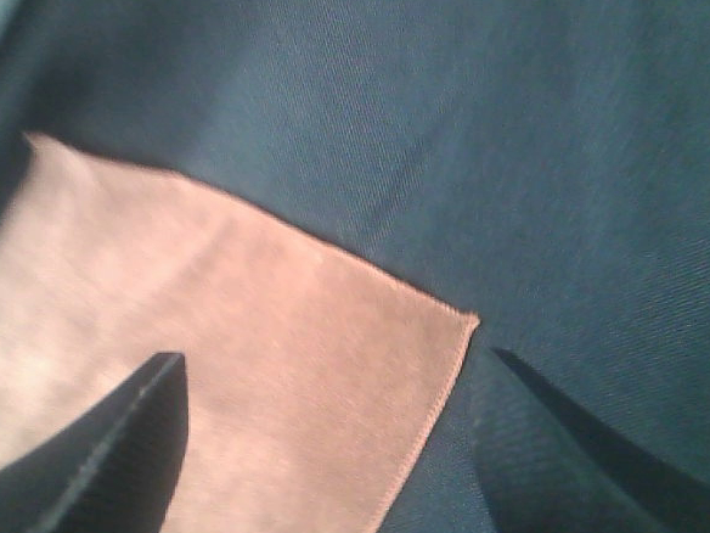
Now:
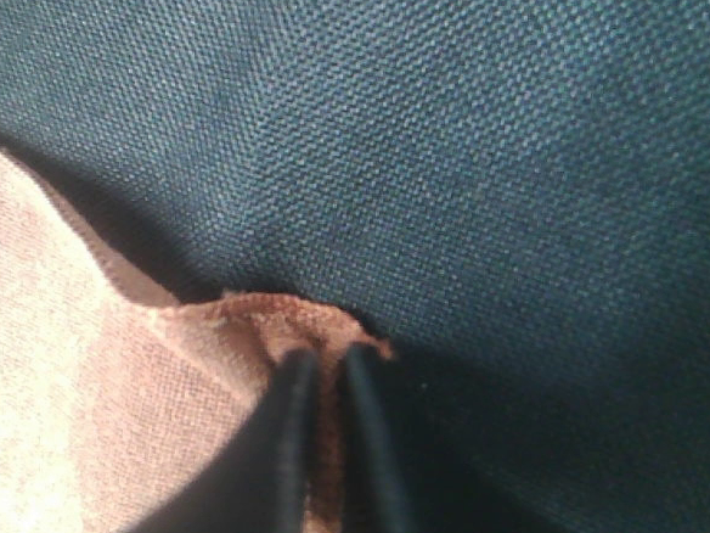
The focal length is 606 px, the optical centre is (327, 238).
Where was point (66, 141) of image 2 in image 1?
[300, 206]
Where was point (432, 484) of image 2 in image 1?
on the gripper
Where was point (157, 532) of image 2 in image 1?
on the gripper
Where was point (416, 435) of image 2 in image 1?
on the gripper
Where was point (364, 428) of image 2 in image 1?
on the gripper
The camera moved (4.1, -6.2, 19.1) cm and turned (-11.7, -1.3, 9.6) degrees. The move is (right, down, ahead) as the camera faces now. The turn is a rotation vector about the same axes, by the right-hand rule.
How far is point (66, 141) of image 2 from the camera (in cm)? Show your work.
In image 1: (300, 206)
Lens distortion: small
Without the rotation = (300, 206) rotated by (11.7, 1.3, -9.6) degrees = (297, 83)
Disparity in x = 297 - 66 = 231 px
Pixels from centre = 297 - 327 = -30 px
Depth = (focal length * move right - pixels from centre * move ahead) / disparity = (606 * 4.1 - (-30) * 19.1) / 231 = (2484.6 - (-573)) / 231 = 3057.6 / 231 = 13.2 cm
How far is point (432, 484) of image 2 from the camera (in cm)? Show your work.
In image 1: it moves with the camera, so can't triangulate
Depth by eye: about 7.3 cm
